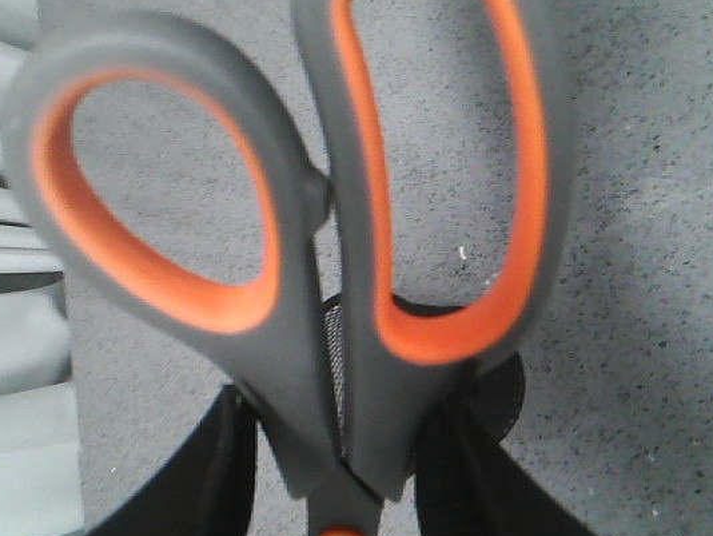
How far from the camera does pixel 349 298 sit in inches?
3.89

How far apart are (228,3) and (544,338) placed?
375 millimetres

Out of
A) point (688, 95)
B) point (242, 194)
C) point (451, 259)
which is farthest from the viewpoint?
point (242, 194)

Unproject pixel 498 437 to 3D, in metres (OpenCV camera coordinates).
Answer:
(0.075, 0.090, 0.356)

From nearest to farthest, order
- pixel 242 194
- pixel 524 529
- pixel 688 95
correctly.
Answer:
1. pixel 524 529
2. pixel 688 95
3. pixel 242 194

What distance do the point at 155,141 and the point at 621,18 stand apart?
0.388m

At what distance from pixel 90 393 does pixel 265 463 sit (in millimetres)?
214

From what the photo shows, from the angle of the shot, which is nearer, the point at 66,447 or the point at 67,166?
the point at 67,166

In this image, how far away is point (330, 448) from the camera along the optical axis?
0.110 m

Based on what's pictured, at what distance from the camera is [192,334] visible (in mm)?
96

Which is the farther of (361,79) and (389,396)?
(389,396)

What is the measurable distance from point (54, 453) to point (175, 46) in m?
0.570

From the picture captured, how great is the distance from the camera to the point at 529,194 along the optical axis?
9.4 cm

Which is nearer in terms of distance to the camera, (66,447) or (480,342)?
(480,342)

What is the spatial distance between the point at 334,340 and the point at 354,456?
0.075 metres

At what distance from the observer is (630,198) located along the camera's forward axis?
333 mm

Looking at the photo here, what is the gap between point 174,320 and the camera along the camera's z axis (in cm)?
9.4

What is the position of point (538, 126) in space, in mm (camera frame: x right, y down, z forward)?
(25, -19, 89)

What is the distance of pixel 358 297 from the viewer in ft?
0.321

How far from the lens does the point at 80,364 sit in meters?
0.595

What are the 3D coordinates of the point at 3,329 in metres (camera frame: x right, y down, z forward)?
(-0.324, 0.056, 0.605)

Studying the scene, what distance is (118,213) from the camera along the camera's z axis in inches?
23.31
